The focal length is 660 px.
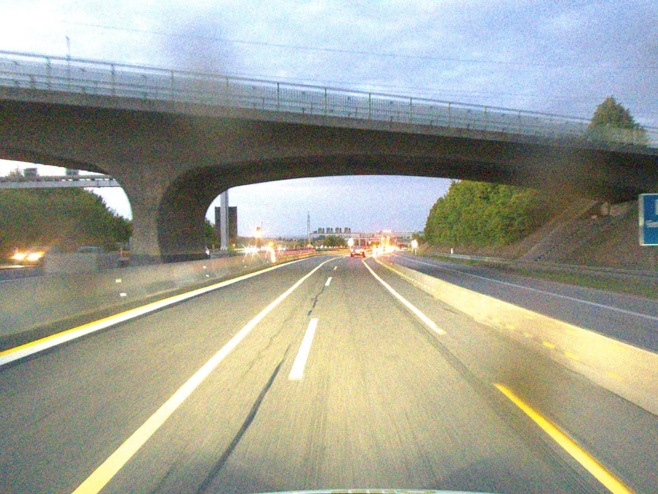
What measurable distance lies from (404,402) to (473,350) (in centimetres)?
349

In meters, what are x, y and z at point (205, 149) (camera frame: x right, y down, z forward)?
(-5.89, -4.45, 31.92)

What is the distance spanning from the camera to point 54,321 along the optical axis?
1227 cm

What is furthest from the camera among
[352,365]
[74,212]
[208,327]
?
[74,212]

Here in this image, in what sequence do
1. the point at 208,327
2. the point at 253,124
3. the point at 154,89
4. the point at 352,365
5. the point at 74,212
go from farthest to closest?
1. the point at 74,212
2. the point at 253,124
3. the point at 154,89
4. the point at 208,327
5. the point at 352,365

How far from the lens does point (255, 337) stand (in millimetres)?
10834

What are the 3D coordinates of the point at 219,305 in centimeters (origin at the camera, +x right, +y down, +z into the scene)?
(-267, 136, 1638)

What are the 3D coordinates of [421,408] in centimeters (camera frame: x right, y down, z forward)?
(87, 145, 622)

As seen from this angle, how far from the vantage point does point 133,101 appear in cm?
2839

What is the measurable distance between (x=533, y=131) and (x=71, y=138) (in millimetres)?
24875

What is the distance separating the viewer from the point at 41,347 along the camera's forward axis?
972 cm

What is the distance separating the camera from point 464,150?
38578 millimetres

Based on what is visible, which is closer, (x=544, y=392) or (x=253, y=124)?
(x=544, y=392)

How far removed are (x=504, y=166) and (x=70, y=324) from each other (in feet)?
110

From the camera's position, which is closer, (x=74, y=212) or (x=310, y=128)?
(x=310, y=128)

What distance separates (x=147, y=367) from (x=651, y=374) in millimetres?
5649

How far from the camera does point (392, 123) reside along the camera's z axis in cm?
3387

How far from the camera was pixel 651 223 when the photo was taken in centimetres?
2651

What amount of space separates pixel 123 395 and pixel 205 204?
109 ft

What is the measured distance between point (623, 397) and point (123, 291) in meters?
12.8

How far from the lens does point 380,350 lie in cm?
955

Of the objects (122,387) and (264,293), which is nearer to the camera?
(122,387)

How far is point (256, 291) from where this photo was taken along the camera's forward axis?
20.9 metres
